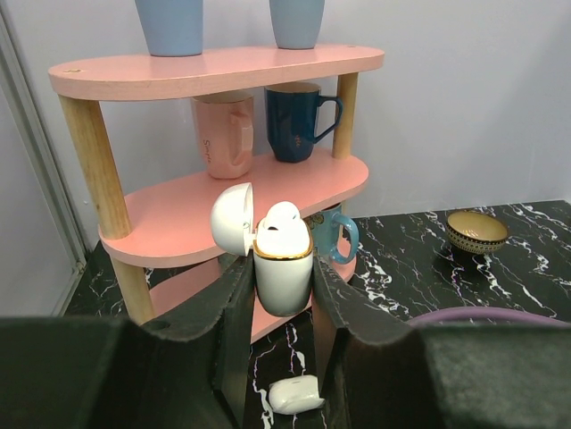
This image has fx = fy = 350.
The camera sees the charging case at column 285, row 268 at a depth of 12.3 cm.
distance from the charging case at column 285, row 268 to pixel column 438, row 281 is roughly 55.8 cm
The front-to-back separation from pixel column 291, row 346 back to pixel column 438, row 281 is 11.7 cm.
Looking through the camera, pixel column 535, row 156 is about 79.0 cm away.
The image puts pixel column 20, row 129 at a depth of 53.0 cm.
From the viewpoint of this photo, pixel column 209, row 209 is 42.3 cm away.
